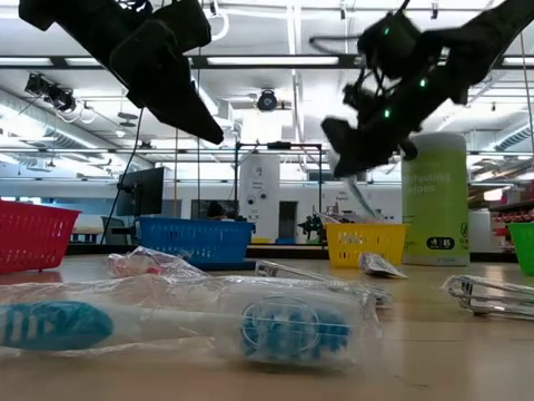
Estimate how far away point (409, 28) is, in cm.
47.0
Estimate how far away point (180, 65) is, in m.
0.329
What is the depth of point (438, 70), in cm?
43.3
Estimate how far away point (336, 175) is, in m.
0.570
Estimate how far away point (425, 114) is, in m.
0.461
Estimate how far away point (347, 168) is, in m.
0.542
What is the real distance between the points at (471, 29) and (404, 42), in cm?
7.5
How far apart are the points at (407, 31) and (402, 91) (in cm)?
7.8
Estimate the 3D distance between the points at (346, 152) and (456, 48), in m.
0.174
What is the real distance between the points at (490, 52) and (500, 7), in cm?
6.4
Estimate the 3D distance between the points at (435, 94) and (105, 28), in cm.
36.2
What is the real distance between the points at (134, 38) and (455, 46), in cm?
34.7
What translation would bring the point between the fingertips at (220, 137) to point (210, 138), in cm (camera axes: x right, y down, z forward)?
-1.4, -0.2, 1.6
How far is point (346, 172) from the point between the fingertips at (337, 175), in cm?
3.4
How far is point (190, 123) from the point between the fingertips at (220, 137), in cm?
4.2
